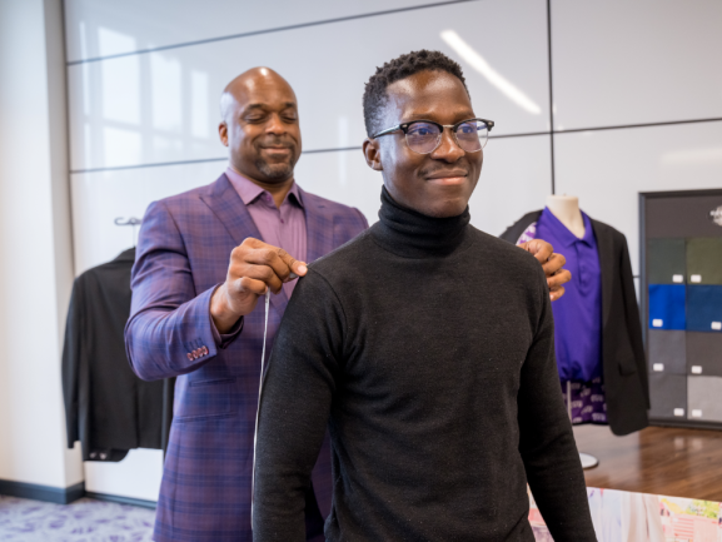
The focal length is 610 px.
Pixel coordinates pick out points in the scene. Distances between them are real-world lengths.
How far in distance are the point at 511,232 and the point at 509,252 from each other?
1203 mm

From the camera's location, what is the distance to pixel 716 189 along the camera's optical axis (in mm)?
2449

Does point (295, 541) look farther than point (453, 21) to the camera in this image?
No

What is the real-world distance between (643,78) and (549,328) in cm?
185

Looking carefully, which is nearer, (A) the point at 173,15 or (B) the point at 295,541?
(B) the point at 295,541

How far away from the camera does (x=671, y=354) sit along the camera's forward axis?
250cm

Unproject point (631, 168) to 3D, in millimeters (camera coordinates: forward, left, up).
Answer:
(2589, -1134, 431)

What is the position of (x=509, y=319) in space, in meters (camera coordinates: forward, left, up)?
(1.08, -0.26, -0.09)

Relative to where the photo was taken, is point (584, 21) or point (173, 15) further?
point (173, 15)

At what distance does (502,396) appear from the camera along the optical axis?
104cm

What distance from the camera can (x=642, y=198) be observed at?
100 inches

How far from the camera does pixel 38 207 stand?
141 inches

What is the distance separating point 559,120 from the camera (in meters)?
2.69

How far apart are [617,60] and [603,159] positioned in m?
0.41

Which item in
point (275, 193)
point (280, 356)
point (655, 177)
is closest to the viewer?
point (280, 356)

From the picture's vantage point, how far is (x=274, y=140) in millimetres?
1575

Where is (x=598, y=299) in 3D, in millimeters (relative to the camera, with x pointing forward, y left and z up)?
(2171, -838, -101)

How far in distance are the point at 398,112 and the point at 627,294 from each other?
1526 mm

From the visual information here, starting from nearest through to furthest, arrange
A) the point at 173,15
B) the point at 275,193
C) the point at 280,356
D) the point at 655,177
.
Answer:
the point at 280,356 → the point at 275,193 → the point at 655,177 → the point at 173,15

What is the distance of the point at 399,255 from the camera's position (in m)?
1.07

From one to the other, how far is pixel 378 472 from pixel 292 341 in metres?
0.26

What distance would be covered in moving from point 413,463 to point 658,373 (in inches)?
75.0

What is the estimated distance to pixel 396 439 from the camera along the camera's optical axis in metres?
0.99
